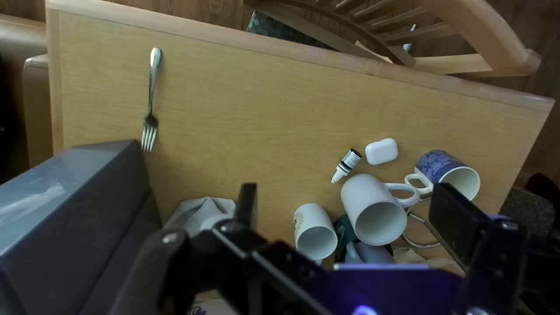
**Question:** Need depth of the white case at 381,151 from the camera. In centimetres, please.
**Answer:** It's 57.5 centimetres away.

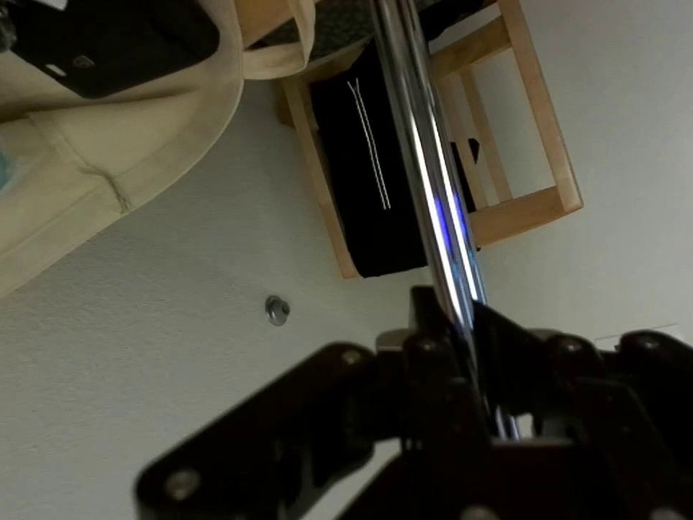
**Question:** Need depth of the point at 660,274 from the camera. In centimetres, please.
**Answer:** It's 149.6 centimetres away.

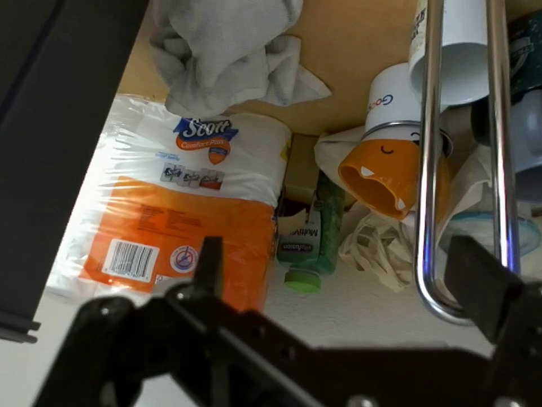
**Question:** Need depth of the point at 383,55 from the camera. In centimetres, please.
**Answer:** It's 47.5 centimetres away.

